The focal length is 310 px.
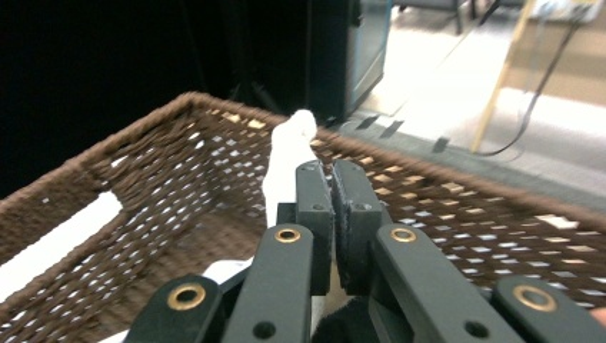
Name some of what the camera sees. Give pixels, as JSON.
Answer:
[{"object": "white cloth", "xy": [286, 162]}]

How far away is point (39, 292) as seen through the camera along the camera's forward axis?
0.182 metres

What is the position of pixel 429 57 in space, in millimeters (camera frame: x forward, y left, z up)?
(2405, -989, 881)

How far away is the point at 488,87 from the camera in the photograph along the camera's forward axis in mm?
1966

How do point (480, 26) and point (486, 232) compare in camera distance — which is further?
point (480, 26)

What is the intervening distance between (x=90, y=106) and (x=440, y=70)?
2.121m

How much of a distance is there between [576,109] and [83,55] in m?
2.370

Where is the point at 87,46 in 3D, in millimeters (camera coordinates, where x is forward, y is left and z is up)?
(1008, 701, 408)

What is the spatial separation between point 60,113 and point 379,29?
156.4cm

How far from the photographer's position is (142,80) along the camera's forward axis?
1.213m

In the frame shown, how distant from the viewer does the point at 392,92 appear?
2.003 meters

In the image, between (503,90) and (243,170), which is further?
(503,90)

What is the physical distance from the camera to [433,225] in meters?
0.186

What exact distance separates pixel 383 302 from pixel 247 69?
153.4 centimetres

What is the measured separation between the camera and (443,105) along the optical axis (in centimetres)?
184.1

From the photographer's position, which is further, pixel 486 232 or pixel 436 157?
pixel 436 157

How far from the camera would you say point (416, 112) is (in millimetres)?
1795

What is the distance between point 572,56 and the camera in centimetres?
104.5
